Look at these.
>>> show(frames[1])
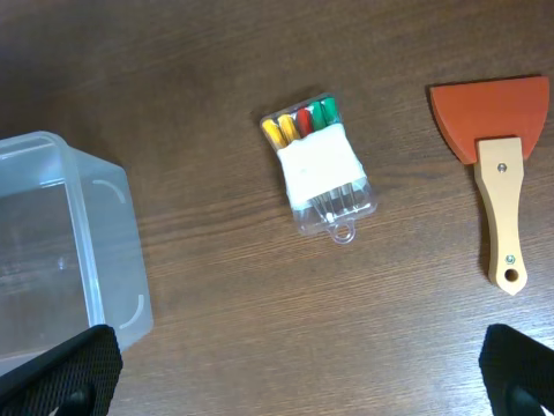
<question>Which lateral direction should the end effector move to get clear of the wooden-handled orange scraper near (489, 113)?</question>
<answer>left</answer>
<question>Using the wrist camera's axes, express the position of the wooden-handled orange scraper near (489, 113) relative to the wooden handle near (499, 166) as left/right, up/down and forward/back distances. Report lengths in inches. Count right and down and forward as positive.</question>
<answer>[-0.2, -1.8, +0.3]</answer>
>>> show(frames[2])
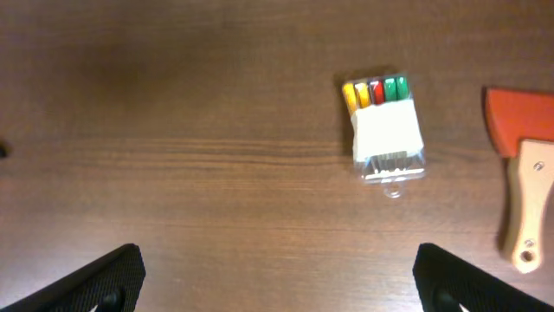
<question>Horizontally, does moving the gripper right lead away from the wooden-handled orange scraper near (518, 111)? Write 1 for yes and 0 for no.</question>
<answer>0</answer>
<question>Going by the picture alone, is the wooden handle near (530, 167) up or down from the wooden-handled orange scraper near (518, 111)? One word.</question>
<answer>down</answer>
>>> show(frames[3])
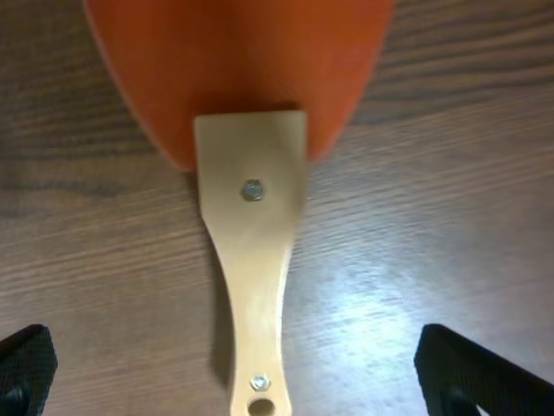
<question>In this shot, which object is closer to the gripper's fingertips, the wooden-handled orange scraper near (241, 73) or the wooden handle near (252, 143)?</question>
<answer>wooden handle</answer>
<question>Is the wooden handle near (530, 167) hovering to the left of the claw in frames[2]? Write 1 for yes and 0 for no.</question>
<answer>0</answer>
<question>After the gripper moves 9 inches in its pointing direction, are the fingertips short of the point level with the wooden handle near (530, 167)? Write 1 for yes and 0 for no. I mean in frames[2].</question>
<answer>0</answer>
